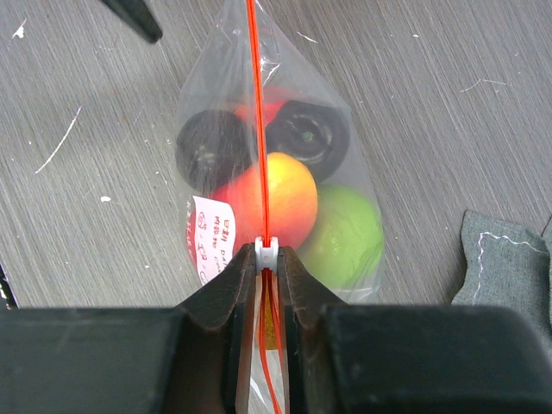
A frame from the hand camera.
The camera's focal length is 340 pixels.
- Under 82 cm from the camera, the point at 89,51? (Y/N)
- Y.
- Which has the larger depth value, the point at 233,310 or the point at 529,32?
- The point at 529,32 sits farther back.
- Camera-to-point at 486,76 range (centimetres)?
- The point at 486,76 sits about 38.0 cm away.
